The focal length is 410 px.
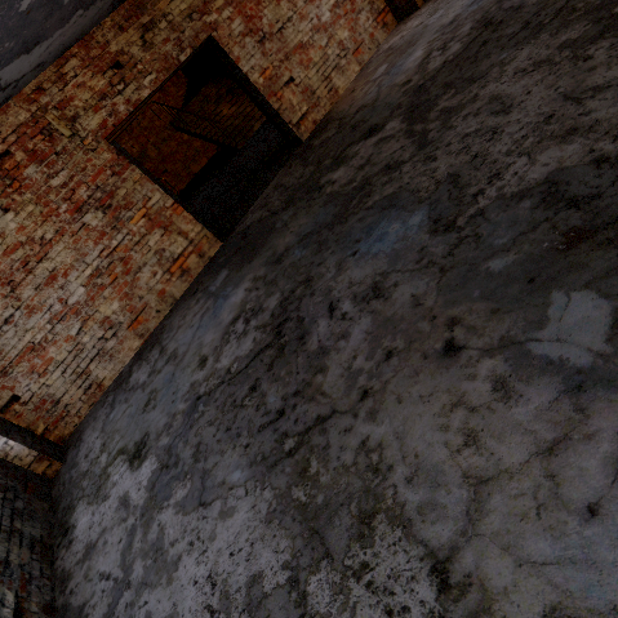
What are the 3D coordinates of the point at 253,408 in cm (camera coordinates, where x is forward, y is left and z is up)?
(318, 42, -74)

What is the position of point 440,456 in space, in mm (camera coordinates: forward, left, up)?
(1926, -599, -660)

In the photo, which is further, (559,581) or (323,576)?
(323,576)

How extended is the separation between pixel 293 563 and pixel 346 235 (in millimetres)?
2648

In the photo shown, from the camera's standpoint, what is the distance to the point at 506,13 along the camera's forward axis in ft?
14.9

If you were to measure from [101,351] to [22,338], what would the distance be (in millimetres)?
939

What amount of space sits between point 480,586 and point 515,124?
3.03 metres

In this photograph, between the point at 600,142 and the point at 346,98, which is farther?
the point at 346,98

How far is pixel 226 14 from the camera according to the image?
6.24 metres

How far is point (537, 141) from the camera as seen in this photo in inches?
110

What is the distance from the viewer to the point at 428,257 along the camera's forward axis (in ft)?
9.29

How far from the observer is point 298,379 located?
301cm

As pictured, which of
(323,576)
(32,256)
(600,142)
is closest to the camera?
(323,576)

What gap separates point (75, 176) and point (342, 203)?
371 cm

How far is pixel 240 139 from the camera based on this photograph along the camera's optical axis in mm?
11807

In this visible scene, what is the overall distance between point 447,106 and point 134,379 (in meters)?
4.91

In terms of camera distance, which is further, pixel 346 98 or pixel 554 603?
pixel 346 98

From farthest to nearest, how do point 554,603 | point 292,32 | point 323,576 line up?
1. point 292,32
2. point 323,576
3. point 554,603

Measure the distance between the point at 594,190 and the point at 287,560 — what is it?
253cm

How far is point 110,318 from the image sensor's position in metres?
5.90

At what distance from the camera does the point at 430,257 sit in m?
2.82

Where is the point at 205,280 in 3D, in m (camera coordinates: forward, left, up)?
(6.01, 1.50, 0.43)

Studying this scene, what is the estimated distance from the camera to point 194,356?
4.57 metres
